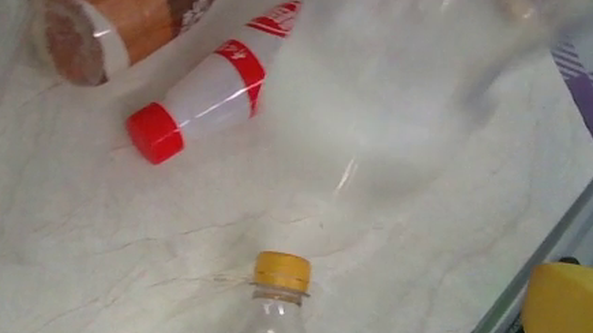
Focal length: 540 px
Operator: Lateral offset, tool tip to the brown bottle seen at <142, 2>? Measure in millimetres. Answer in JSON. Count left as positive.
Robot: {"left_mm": 50}
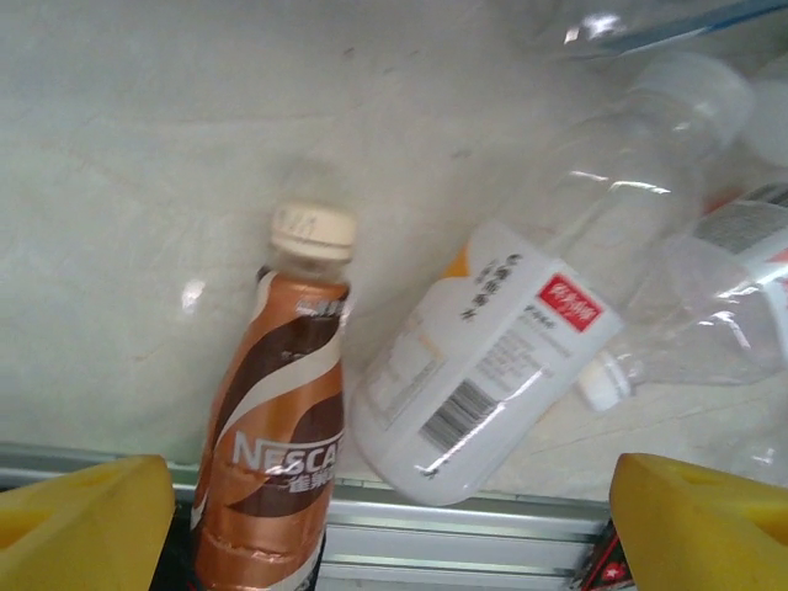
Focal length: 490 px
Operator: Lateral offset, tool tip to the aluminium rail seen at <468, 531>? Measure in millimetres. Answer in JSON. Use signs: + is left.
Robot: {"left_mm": -47}
